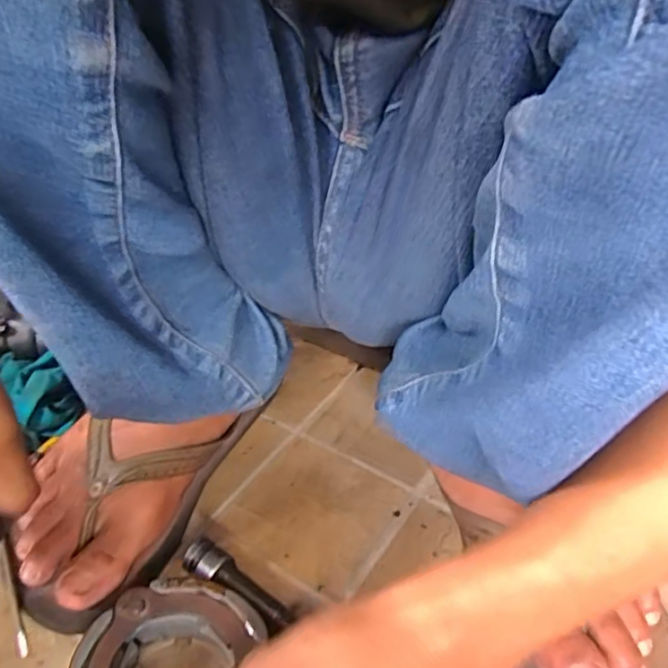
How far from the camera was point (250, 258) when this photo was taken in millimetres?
340

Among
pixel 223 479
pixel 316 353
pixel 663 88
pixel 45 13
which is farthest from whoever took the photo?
pixel 316 353

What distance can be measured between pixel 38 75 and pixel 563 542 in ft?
0.763

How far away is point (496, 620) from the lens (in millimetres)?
223

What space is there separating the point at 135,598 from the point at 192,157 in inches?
8.76

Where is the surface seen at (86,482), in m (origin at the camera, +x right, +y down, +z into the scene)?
(-0.153, 0.092, 0.356)

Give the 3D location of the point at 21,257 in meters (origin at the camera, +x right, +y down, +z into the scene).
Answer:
(-0.110, -0.026, 0.210)

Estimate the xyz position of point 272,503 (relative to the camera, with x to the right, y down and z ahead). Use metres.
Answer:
(-0.043, 0.116, 0.399)

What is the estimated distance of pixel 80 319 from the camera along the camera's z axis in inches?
9.41

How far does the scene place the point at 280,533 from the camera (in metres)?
0.380

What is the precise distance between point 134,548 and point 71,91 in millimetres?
253

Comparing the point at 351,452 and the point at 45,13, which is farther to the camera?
the point at 351,452

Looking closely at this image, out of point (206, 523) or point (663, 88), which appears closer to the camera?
point (663, 88)

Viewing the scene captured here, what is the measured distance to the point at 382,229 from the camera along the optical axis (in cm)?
29.8

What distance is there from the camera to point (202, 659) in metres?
0.312

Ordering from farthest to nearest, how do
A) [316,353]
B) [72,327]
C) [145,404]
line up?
1. [316,353]
2. [145,404]
3. [72,327]

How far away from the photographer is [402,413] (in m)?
0.354

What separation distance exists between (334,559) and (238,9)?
29.2cm

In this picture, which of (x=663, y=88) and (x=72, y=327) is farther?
(x=72, y=327)

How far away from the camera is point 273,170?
0.292 meters

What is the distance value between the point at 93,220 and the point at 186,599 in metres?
0.199

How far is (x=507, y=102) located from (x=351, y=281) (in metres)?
0.170

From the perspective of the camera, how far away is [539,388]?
0.182 m
